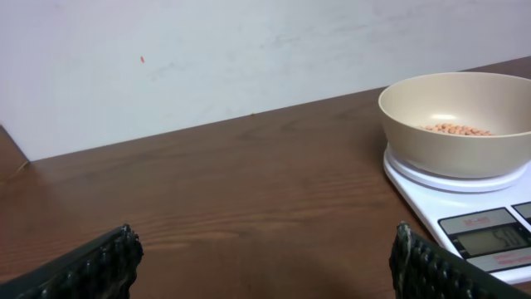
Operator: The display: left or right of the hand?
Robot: right
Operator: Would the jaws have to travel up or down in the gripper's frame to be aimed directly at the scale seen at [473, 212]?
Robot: down
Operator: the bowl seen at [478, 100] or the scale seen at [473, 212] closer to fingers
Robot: scale
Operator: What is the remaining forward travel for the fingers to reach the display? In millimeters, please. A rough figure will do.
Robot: 106
